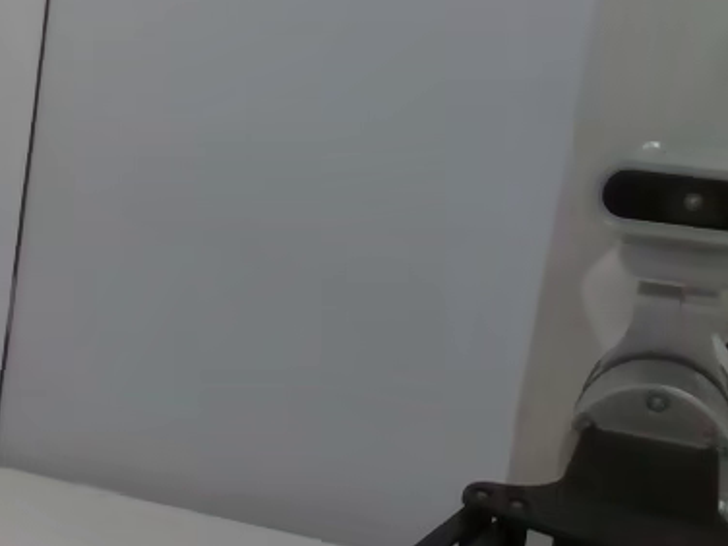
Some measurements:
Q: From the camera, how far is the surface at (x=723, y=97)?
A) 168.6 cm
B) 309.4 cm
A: A
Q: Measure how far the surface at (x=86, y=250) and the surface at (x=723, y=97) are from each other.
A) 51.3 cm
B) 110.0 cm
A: B
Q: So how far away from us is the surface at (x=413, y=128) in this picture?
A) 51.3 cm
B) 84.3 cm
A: B
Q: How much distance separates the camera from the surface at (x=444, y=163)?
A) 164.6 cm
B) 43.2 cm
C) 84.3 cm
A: C
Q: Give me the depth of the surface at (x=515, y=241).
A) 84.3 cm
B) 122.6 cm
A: A
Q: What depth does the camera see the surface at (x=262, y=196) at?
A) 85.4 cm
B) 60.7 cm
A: A
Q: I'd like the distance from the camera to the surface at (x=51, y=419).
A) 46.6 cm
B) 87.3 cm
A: B
